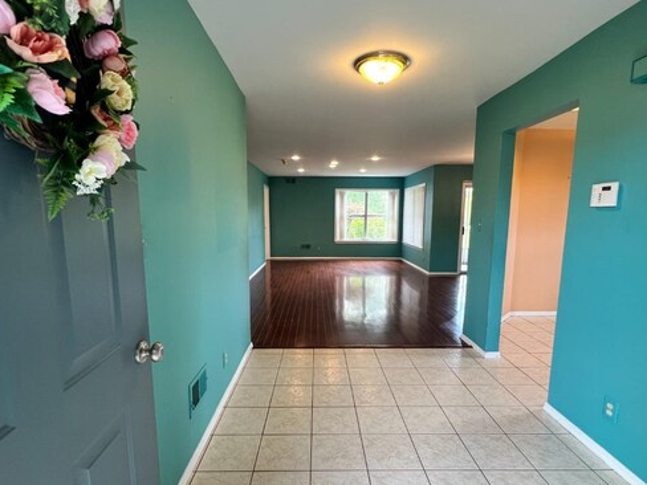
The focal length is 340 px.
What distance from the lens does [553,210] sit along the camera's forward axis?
4.37 m

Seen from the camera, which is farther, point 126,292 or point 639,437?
point 639,437

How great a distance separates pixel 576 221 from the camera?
7.29 ft

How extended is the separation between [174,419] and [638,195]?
8.42 feet

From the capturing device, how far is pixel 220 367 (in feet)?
7.68

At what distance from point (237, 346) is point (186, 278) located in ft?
4.31

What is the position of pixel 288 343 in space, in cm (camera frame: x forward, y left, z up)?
(355, 37, -108)

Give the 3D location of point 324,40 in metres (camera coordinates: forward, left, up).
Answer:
(2.21, 0.00, 1.23)

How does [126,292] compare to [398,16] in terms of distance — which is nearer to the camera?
[126,292]

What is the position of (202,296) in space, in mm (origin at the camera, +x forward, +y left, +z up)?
(2001, 714, -322)

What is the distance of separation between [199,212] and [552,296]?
180 inches

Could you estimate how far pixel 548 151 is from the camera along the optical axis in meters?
4.26

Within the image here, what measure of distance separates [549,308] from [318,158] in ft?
14.5

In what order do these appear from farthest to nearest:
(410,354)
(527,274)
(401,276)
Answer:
1. (401,276)
2. (527,274)
3. (410,354)

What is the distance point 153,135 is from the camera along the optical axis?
141 cm

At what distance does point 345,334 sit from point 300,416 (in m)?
1.65

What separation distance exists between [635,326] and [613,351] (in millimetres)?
216

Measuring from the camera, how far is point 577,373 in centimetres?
213

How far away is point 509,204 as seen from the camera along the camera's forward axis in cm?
317

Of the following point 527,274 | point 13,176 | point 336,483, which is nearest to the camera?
point 13,176

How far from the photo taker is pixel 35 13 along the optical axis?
56cm

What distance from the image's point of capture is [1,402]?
57cm
